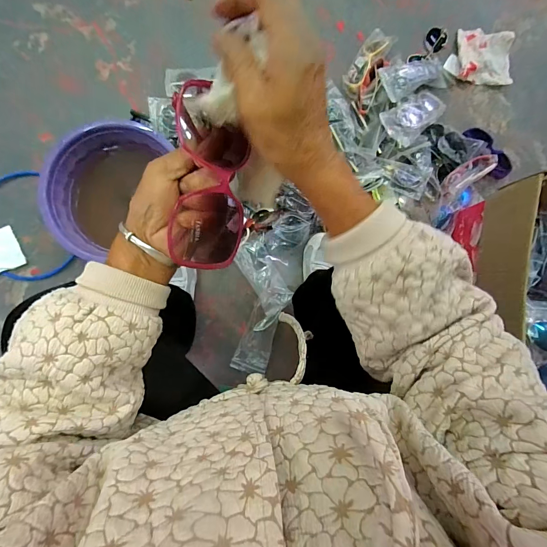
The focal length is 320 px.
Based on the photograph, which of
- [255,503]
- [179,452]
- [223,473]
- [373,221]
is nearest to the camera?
[255,503]

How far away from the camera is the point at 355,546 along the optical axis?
12.9 centimetres

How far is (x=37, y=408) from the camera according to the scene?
0.790ft

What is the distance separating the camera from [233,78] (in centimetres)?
21.5

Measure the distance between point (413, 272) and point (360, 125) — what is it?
0.666 metres

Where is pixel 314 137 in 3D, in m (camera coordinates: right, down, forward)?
(0.028, -0.092, 0.219)

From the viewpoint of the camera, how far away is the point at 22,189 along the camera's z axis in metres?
0.762

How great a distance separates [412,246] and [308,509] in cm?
17.6

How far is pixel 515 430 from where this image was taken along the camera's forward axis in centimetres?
17.6

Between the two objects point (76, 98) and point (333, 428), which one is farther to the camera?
point (76, 98)

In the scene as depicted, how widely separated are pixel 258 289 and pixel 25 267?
551 millimetres

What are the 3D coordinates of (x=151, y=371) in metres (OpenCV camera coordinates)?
(-0.244, 0.195, 0.643)

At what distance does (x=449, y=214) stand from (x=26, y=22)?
44.98 inches

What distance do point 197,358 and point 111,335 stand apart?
514mm

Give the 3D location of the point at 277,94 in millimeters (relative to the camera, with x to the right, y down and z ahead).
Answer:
(2, -113, 204)

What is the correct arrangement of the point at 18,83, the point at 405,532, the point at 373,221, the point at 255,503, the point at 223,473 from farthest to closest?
the point at 18,83 > the point at 373,221 > the point at 223,473 > the point at 255,503 > the point at 405,532

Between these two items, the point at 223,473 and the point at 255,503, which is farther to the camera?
the point at 223,473

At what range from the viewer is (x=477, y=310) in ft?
0.798

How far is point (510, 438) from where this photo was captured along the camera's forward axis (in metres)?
0.174

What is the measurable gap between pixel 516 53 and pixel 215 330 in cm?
101.8

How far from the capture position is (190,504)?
0.487 feet

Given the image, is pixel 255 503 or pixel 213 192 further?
pixel 213 192

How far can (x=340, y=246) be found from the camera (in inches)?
9.98
